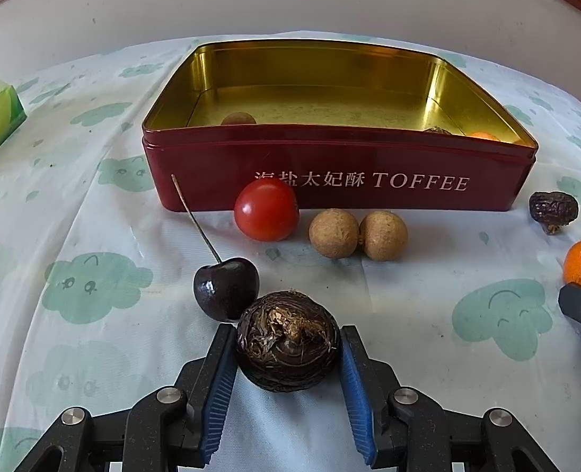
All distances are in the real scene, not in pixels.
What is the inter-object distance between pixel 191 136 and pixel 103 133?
0.16 metres

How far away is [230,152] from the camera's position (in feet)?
0.49

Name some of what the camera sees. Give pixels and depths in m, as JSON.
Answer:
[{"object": "red toffee tin", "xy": [337, 177], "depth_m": 0.164}]

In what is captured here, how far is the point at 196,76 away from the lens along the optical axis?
10.22 inches

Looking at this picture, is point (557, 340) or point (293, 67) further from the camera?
point (293, 67)

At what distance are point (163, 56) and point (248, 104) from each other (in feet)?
0.77

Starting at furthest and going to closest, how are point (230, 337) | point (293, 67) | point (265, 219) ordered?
point (293, 67)
point (265, 219)
point (230, 337)

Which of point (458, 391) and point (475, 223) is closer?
point (458, 391)

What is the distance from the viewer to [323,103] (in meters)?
0.27

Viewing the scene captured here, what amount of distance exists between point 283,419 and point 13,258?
185 mm

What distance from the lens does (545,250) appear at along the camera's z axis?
165 mm

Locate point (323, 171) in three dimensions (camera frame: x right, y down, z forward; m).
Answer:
(0.016, -0.032, 0.161)

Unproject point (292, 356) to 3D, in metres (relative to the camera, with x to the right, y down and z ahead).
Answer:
(0.001, 0.039, 0.100)

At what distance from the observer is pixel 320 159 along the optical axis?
155 millimetres

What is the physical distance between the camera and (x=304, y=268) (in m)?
0.15

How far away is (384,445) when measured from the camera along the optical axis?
0.06 meters

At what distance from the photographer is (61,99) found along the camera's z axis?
0.32 meters

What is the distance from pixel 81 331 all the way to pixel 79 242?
59 millimetres
